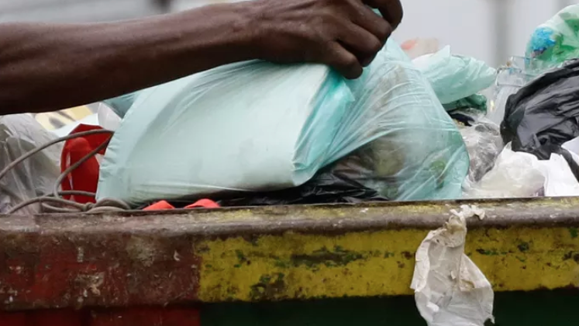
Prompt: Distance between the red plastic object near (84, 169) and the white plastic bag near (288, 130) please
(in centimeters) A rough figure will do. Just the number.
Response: 29

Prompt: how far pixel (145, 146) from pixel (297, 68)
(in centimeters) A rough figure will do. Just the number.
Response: 14

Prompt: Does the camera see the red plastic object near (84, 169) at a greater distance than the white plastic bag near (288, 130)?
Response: yes

